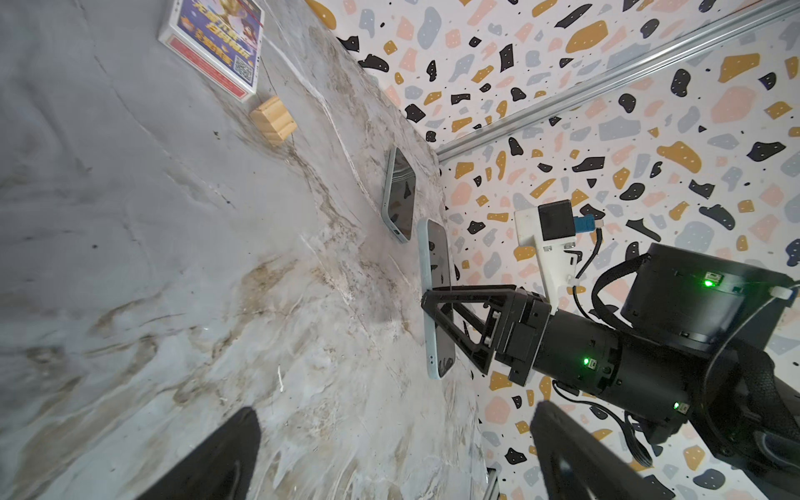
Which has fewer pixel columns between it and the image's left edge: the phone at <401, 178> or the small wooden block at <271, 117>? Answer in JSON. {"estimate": "the small wooden block"}
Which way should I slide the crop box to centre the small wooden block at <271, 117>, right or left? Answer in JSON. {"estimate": "left"}
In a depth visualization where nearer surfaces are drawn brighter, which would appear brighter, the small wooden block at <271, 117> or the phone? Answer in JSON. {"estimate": "the small wooden block"}
